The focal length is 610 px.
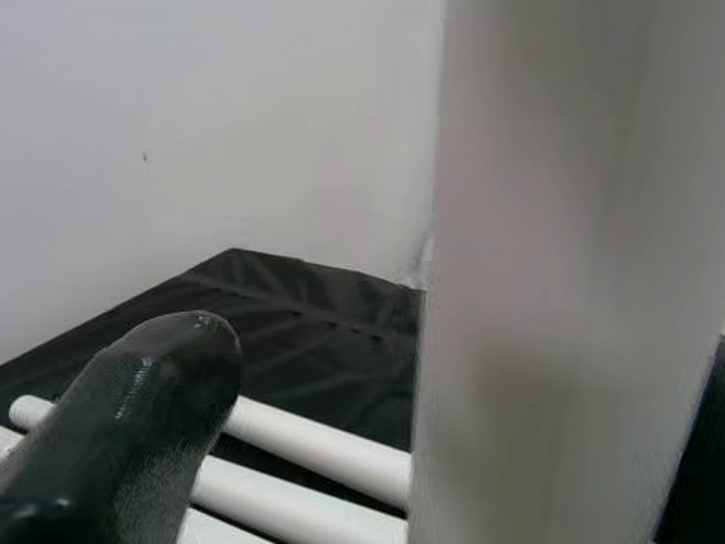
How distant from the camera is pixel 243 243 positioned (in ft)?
2.577

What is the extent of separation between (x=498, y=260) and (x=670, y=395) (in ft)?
0.078

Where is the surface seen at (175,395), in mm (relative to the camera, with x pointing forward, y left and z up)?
(71, 22, -15)

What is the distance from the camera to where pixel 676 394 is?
6.4cm

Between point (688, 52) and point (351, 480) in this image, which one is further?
point (351, 480)

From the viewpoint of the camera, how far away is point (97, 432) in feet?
0.199

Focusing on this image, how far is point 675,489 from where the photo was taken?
0.238 feet

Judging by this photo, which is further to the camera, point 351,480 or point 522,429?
point 351,480

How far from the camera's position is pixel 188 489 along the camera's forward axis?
7.7 cm

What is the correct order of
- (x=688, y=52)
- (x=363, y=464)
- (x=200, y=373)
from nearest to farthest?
(x=688, y=52), (x=200, y=373), (x=363, y=464)

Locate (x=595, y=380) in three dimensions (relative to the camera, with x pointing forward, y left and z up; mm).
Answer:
(61, -24, -11)

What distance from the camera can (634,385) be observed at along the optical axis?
6.1 cm

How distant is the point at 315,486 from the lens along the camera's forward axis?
0.358 metres

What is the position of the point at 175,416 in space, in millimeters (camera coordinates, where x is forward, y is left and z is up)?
(70, 22, -17)

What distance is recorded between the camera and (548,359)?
0.200 ft

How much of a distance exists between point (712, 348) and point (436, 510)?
1.51 inches

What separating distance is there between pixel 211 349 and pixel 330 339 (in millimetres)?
479

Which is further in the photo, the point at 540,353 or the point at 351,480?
the point at 351,480

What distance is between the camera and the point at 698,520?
0.069m

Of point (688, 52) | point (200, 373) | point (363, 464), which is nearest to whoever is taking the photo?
point (688, 52)

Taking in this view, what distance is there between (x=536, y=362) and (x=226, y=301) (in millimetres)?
584

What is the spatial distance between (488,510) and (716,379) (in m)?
0.030
